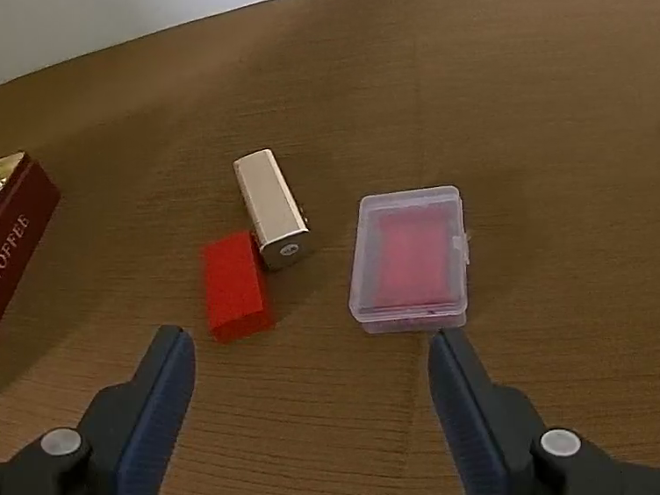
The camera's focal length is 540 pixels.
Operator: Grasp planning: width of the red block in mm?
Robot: approx. 32 millimeters
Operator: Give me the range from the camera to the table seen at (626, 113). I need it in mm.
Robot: approx. 287 millimeters
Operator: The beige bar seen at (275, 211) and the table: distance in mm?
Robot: approx. 220 millimeters
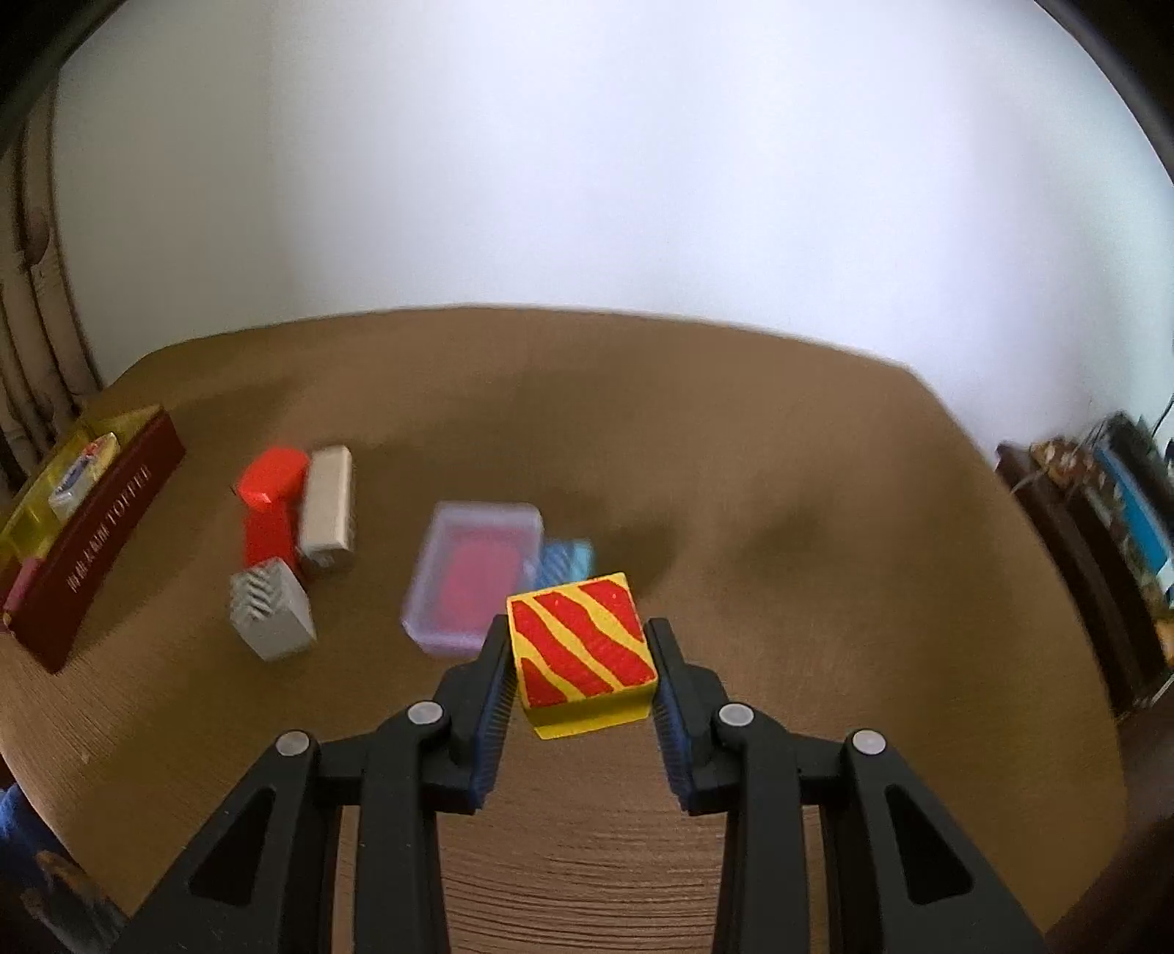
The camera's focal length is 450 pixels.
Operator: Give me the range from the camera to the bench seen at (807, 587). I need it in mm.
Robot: approx. 208 millimeters
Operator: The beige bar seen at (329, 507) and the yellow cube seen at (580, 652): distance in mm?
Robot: approx. 178 millimeters
